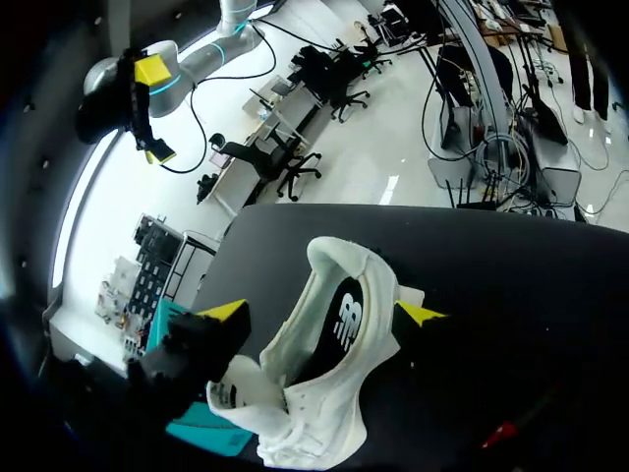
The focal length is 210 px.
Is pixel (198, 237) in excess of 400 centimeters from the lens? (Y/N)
N

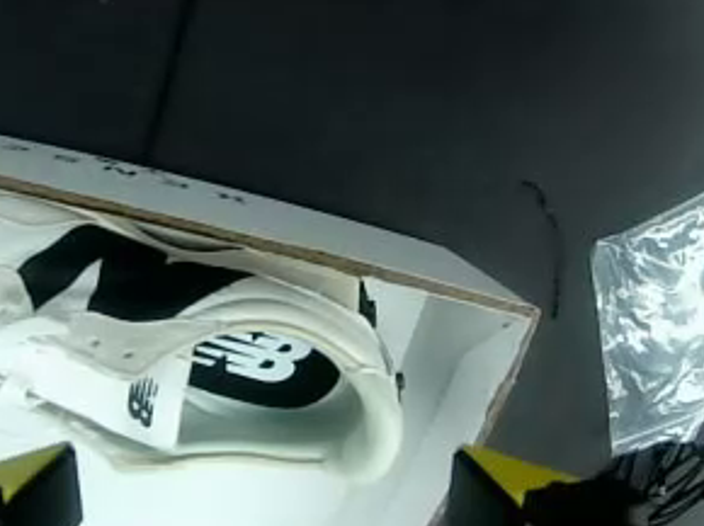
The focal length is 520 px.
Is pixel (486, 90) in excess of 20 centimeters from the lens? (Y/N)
Y

